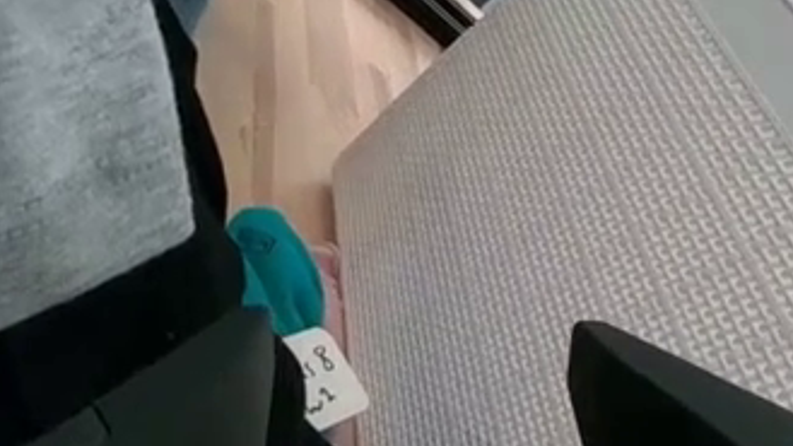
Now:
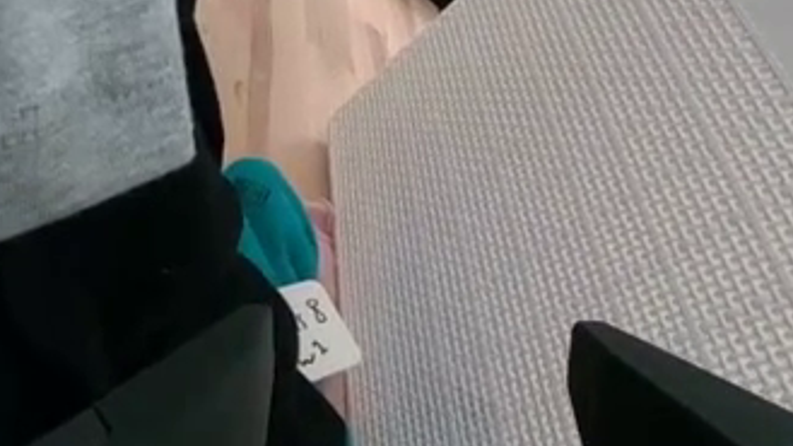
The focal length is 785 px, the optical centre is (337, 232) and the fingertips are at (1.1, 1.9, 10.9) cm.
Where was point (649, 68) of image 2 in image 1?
[643, 110]
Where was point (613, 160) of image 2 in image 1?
[611, 202]
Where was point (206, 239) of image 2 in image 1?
[210, 301]
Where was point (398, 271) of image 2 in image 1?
[405, 313]
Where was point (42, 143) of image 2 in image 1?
[46, 231]
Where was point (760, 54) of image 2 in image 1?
[750, 96]
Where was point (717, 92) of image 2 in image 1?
[710, 134]
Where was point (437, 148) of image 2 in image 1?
[439, 189]
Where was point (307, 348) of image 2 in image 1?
[314, 396]
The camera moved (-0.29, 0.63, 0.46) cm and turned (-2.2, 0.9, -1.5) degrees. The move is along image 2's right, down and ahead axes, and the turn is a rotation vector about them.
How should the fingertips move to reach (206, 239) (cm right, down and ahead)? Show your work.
Match in image 1: (210, 301)
Lens distortion: small
Corrected for the turn = (210, 301) rotated by (2.2, -0.9, 1.5) degrees = (196, 267)
Disparity in y = 267 − 239 = 28 px
Pixels from centre = 267 − 232 = 35 px
Depth = (focal length × move down − pixels from centre × move ahead) ÷ disparity = (785 × 0.63 − 35 × 0.46) ÷ 28 = (494.55 − 16.1) ÷ 28 = 478.45 ÷ 28 = 17.1 cm
Right of the camera = (x − centre x) × depth ÷ focal length = (206 − 337) × 17.1 ÷ 785 = -2.9 cm
Down from the camera = (y − centre y) × depth ÷ focal length = (239 − 232) × 17.1 ÷ 785 = 0.2 cm
From the fingertips = (right, down, depth) − fingertips = (-2.9, 0.2, 17.1) − (1.1, 1.9, 10.9) = (-4.0, -1.7, 6.2) cm
Between the fingers? no
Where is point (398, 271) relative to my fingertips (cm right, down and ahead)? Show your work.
Match in image 1: (405, 313)
Lens distortion: small, but the shift is too small to rely on once the turn is undone
Depth by eye ≈ 32.5 cm
Right of the camera = (x − centre x) × depth ÷ focal length = (398 − 337) × 32.5 ÷ 785 = 2.5 cm
Down from the camera = (y − centre y) × depth ÷ focal length = (271 − 232) × 32.5 ÷ 785 = 1.6 cm
From the fingertips = (right, down, depth) − fingertips = (2.5, 1.6, 32.5) − (1.1, 1.9, 10.9) = (1.4, -0.3, 21.6) cm
Between the fingers? no
